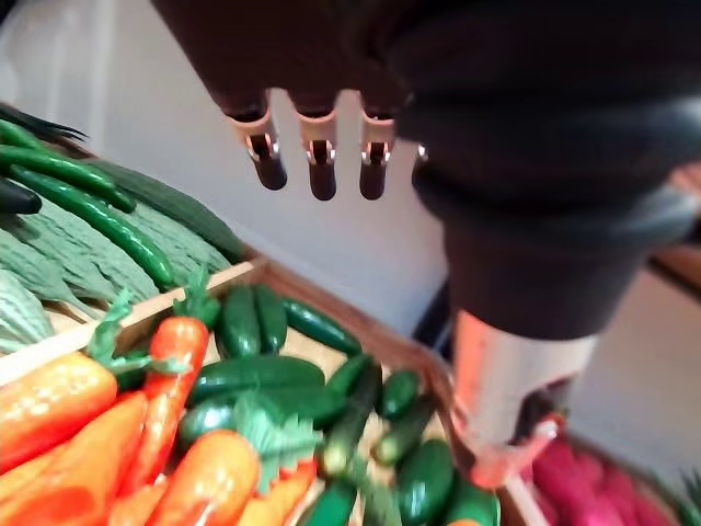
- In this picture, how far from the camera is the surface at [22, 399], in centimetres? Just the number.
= 14.8
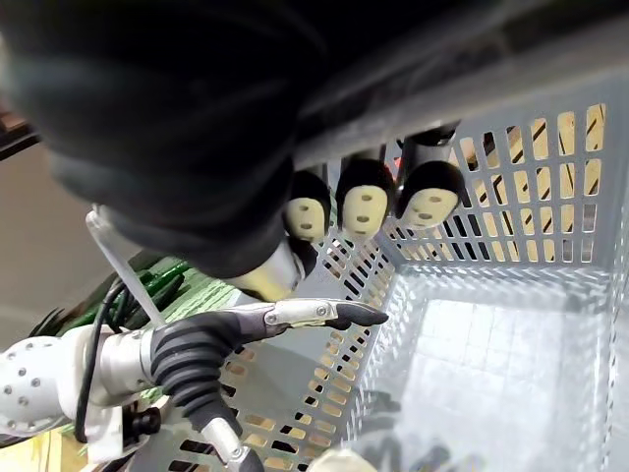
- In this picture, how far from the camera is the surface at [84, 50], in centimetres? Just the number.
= 4.2
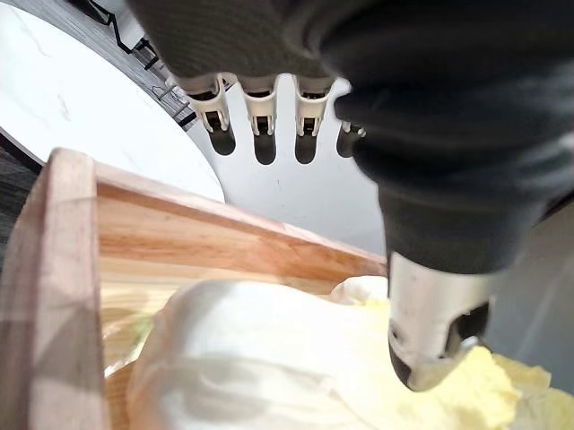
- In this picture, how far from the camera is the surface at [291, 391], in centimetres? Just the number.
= 11.1
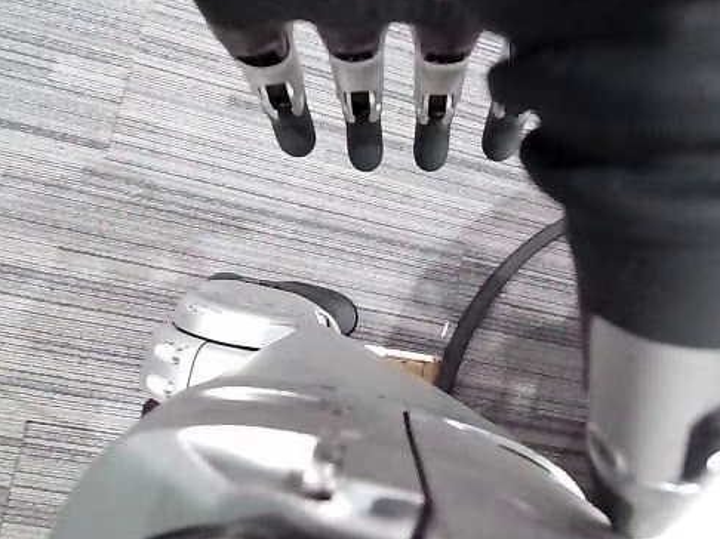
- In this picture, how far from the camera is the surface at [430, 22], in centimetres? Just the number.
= 9.8
